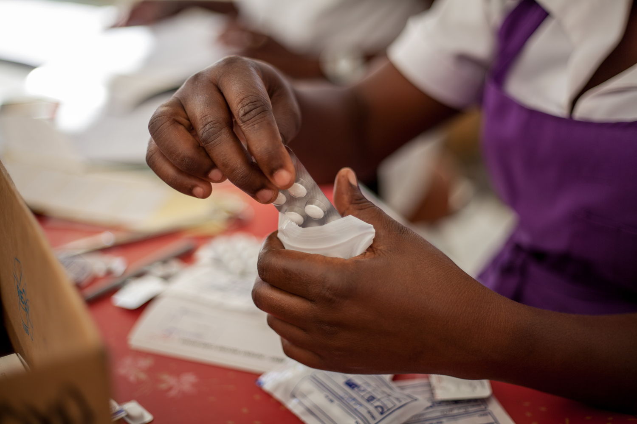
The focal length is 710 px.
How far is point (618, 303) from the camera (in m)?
0.545
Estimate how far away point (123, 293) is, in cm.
55.7
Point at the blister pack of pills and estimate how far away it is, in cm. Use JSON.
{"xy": [305, 200], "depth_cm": 42.2}
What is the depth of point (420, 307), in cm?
39.5
